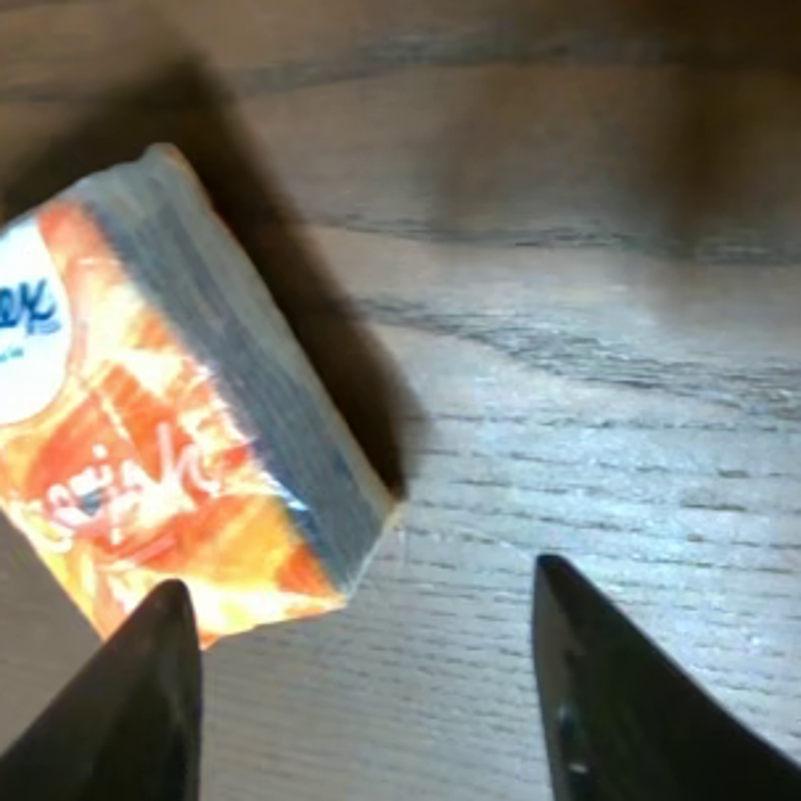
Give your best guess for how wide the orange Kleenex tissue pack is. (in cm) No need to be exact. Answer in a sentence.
The width of the orange Kleenex tissue pack is 5 centimetres.

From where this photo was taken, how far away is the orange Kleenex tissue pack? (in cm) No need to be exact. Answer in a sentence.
The orange Kleenex tissue pack appears at a camera distance of 12 centimetres.

